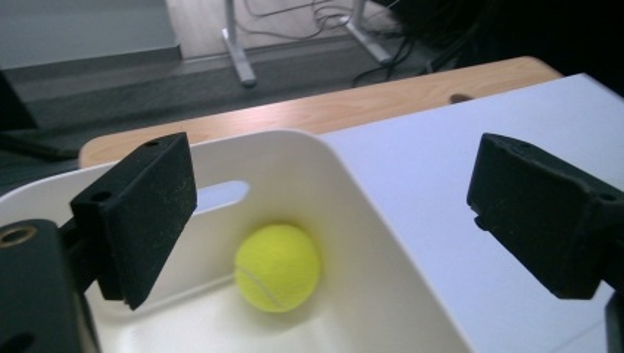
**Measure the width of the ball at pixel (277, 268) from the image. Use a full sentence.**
The span of the ball at pixel (277, 268) from edge to edge is 6.5 cm.

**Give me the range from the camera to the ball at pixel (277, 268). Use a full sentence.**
The ball at pixel (277, 268) is at a depth of 23.4 cm.

